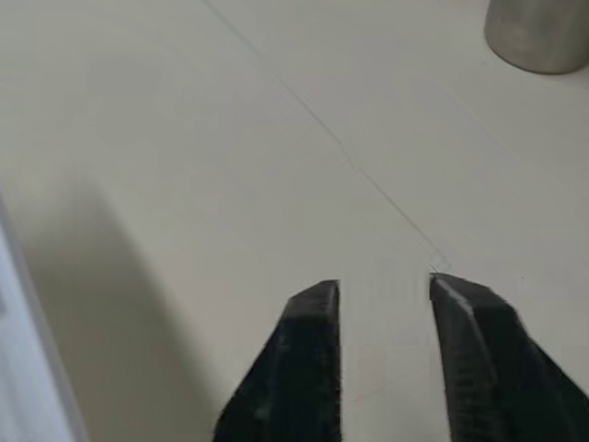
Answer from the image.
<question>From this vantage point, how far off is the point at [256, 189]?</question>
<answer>It's 276 mm away.</answer>
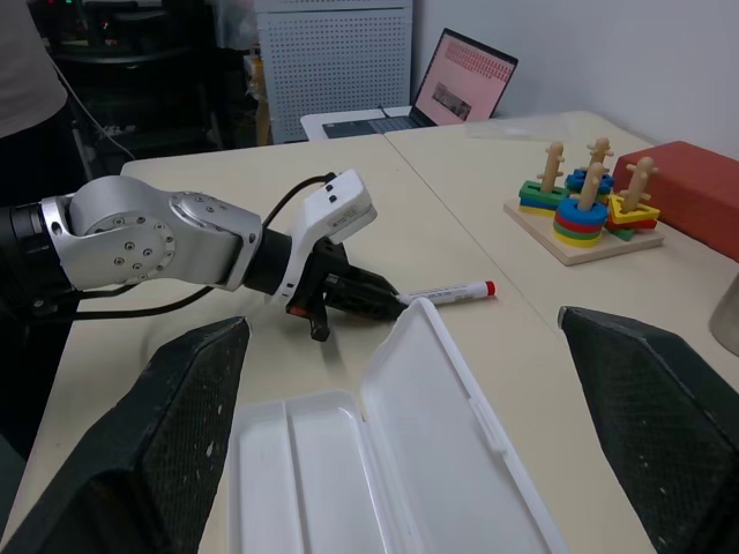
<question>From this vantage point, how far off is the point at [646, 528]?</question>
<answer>It's 73 mm away.</answer>
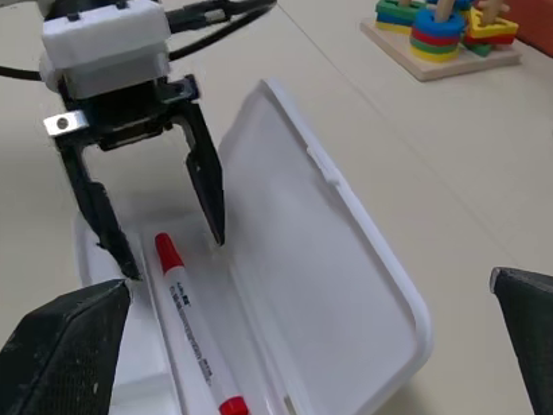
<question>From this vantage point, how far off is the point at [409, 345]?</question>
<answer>It's 206 mm away.</answer>
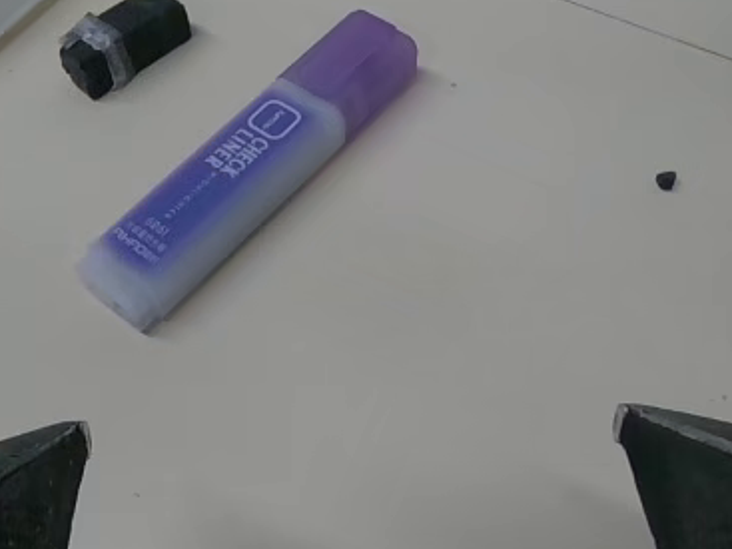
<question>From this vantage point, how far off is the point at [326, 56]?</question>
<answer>It's 228 mm away.</answer>
